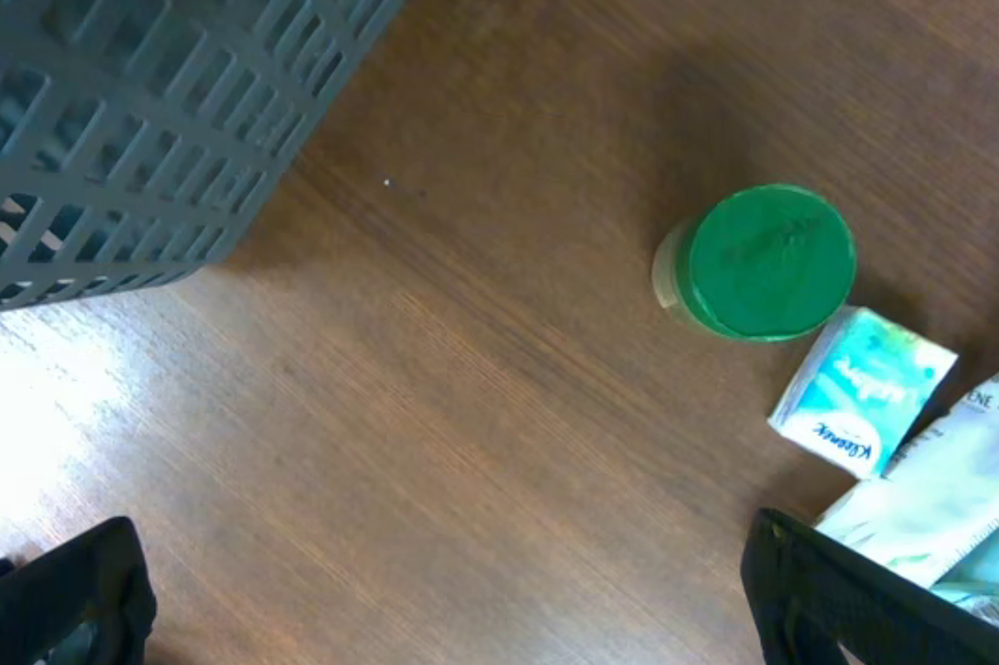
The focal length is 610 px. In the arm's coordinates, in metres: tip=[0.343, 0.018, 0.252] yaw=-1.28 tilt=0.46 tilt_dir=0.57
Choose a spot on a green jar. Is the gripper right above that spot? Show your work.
Green jar: pixel (753, 267)
Going straight down, the gripper lands at: (508, 382)
Offset right in the picture: about 0.104 m
Offset up in the picture: about 0.059 m
Picture right, in the arm's axes = (cos(yaw), sin(yaw)) = (cos(-1.28), sin(-1.28)) = (0.287, -0.958)
Picture up, in the arm's axes = (-sin(yaw), cos(yaw)) = (0.958, 0.287)
Move = offset right * picture right + offset up * picture up = 0.104 * (0.287, -0.958) + 0.059 * (0.958, 0.287) = (0.086, -0.083) m
Target = tip + move = (0.343, 0.018) + (0.086, -0.083) = (0.429, -0.065) m
Length of the move = sqrt(0.086^2 + (-0.083)^2) = 0.120 m
Lined up (within 0.02 m)? 0.120 >= 0.02, so no
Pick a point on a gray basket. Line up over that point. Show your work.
Gray basket: pixel (81, 124)
Going straight down, the gripper lands at: (508, 382)
Offset right in the picture: about -0.126 m
Offset up in the picture: about 0.095 m
Picture right, in the arm's axes = (cos(yaw), sin(yaw)) = (cos(-1.28), sin(-1.28)) = (0.287, -0.958)
Picture up, in the arm's axes = (-sin(yaw), cos(yaw)) = (0.958, 0.287)
Move = offset right * picture right + offset up * picture up = -0.126 * (0.287, -0.958) + 0.095 * (0.958, 0.287) = (0.055, 0.148) m
Target = tip + move = (0.343, 0.018) + (0.055, 0.148) = (0.398, 0.166) m
Length of the move = sqrt(0.055^2 + 0.148^2) = 0.158 m
Lined up to begin with (within 0.02 m)? 0.158 >= 0.02, so no
